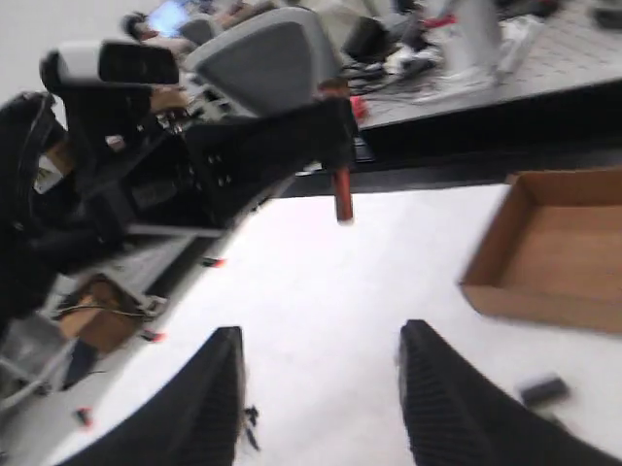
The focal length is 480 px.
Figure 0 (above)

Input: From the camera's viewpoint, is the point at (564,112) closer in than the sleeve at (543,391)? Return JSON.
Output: {"estimate": false}
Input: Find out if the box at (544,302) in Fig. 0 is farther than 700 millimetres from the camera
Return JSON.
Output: {"estimate": false}
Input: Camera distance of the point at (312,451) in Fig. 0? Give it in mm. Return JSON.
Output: {"estimate_mm": 473}
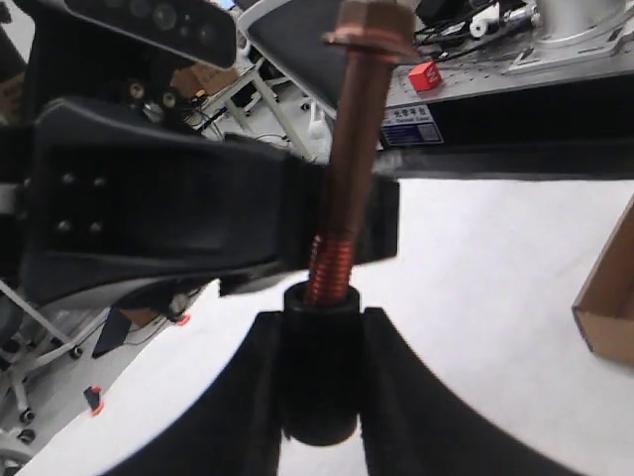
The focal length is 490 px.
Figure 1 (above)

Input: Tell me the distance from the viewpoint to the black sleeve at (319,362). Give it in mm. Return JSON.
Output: {"estimate_mm": 104}
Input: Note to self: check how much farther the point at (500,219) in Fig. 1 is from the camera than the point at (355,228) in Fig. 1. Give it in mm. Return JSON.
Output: {"estimate_mm": 409}
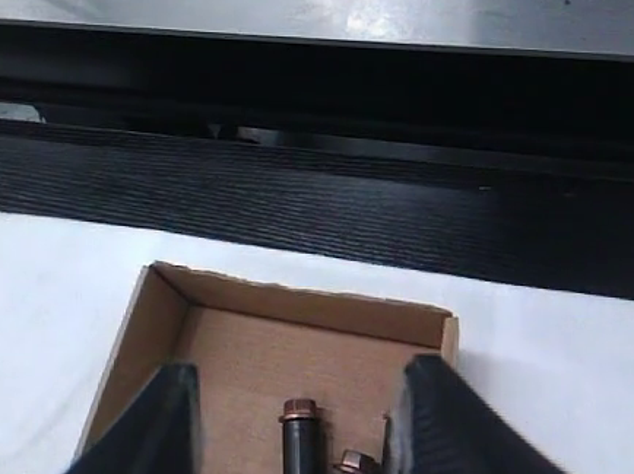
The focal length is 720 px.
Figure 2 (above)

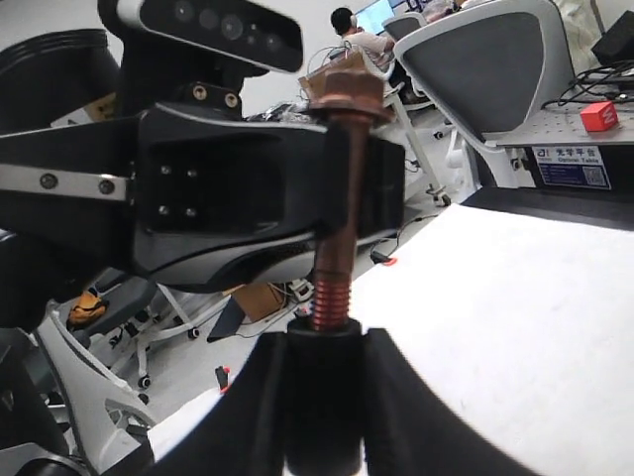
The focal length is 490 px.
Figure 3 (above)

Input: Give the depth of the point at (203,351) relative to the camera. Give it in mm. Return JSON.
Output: {"estimate_mm": 2083}
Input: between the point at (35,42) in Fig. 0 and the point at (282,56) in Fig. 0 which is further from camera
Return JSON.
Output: {"estimate": "point at (35,42) in Fig. 0"}
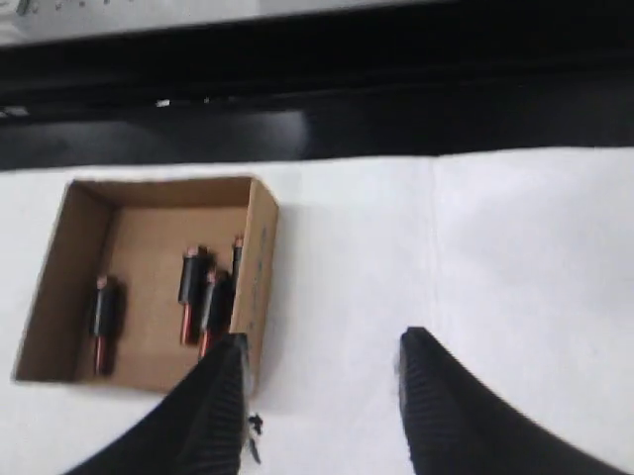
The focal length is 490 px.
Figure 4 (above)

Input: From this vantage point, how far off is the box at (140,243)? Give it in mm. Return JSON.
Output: {"estimate_mm": 393}
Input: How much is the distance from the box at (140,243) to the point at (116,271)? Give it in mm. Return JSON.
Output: {"estimate_mm": 28}
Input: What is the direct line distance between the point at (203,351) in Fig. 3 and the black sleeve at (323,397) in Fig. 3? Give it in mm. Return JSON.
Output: {"estimate_mm": 2112}
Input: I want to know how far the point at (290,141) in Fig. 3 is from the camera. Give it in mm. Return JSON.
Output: {"estimate_mm": 113}
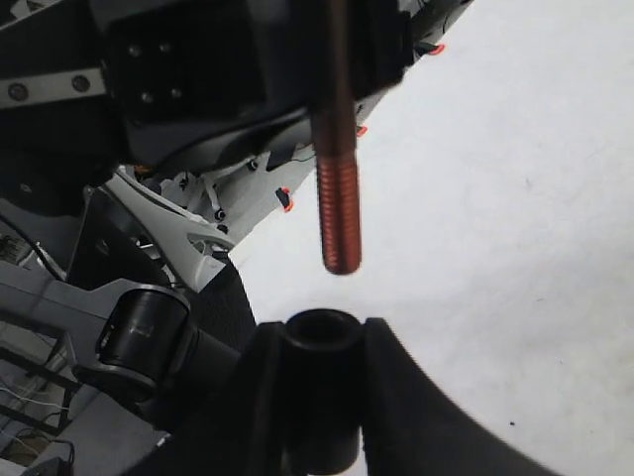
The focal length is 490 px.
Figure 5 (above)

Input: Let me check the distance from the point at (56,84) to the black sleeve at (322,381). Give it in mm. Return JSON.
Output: {"estimate_mm": 107}
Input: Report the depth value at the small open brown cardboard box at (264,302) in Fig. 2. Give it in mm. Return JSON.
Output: {"estimate_mm": 355}
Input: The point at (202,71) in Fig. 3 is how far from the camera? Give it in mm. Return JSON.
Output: {"estimate_mm": 189}
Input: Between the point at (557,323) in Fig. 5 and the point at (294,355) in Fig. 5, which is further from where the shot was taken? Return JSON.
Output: {"estimate": "point at (557,323) in Fig. 5"}
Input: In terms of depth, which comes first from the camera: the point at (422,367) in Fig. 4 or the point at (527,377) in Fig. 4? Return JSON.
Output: {"estimate": "point at (422,367) in Fig. 4"}
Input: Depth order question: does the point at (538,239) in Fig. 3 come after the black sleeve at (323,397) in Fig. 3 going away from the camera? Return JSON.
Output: {"estimate": true}
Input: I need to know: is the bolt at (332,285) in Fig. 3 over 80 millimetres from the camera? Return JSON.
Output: {"estimate": true}
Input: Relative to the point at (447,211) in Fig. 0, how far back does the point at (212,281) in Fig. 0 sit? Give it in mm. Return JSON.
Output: {"estimate_mm": 230}
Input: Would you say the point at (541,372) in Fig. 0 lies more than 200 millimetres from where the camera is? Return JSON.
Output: {"estimate": true}
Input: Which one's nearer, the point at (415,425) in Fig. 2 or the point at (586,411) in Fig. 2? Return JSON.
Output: {"estimate": "point at (415,425) in Fig. 2"}
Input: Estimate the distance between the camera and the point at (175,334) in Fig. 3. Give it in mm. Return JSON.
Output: {"estimate_mm": 2333}
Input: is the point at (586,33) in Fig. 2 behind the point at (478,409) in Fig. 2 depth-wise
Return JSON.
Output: {"estimate": true}
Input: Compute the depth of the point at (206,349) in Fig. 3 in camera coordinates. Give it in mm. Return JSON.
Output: {"estimate_mm": 2086}
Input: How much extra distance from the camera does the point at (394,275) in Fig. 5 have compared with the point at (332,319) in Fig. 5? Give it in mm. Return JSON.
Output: {"estimate_mm": 376}
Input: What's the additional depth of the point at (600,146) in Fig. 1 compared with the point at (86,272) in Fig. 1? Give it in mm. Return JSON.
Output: {"estimate_mm": 411}
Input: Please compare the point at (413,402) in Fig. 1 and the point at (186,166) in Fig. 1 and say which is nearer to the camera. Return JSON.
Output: {"estimate": "point at (413,402) in Fig. 1"}
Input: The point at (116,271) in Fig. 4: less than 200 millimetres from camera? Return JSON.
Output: {"estimate": false}
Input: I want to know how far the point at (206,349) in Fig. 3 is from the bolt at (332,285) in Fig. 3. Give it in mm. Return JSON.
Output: {"estimate_mm": 2113}
